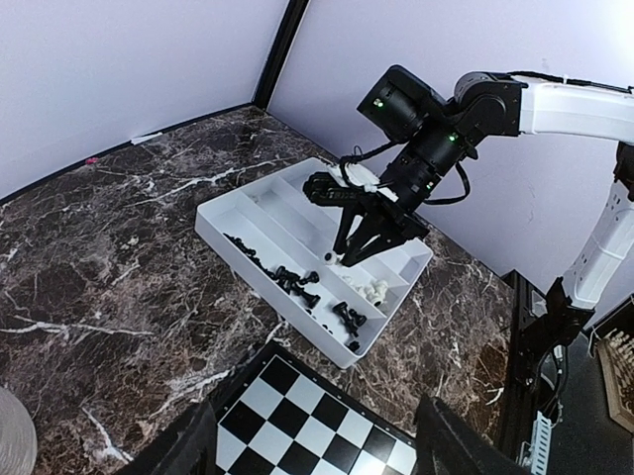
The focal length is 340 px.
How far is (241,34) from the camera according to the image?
0.580 metres

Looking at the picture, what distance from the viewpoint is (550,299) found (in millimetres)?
455

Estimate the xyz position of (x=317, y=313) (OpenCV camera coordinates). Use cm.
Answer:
(1.1, 9.0, 40.7)

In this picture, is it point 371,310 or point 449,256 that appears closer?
point 371,310

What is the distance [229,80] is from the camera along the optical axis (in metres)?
0.656

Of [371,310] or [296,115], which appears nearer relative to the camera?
[371,310]

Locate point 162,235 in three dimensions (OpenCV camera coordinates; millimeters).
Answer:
(-183, -5, 401)

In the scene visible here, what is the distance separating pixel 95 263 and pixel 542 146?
0.753 metres

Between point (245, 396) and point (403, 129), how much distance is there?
311mm

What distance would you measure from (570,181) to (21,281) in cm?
88.9

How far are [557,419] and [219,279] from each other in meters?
0.588

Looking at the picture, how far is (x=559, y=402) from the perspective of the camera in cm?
43.9

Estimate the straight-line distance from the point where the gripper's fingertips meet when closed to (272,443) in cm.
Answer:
22.1

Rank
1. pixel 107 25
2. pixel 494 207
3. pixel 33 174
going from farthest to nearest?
pixel 494 207, pixel 33 174, pixel 107 25

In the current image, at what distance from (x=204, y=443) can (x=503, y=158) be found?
694 mm

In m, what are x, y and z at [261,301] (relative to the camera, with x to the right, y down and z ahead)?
(-0.056, 0.073, 0.392)

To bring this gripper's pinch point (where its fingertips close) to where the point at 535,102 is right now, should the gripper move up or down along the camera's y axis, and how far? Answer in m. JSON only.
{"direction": "up", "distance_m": 0.191}

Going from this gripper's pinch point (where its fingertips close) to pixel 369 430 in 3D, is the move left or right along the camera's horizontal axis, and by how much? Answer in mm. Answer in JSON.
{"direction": "right", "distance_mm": 60}

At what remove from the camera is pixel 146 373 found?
283 millimetres

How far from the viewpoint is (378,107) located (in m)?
0.330

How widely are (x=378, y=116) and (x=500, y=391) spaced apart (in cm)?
42.7

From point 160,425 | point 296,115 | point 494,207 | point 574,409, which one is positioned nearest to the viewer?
point 160,425

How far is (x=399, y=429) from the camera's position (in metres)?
0.318

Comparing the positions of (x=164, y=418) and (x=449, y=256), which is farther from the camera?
(x=449, y=256)

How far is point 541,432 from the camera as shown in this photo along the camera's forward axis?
38.4cm

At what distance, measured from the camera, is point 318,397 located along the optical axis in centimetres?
31.7

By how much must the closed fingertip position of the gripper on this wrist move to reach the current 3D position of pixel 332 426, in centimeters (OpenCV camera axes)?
(2.1, 13.0, 20.7)
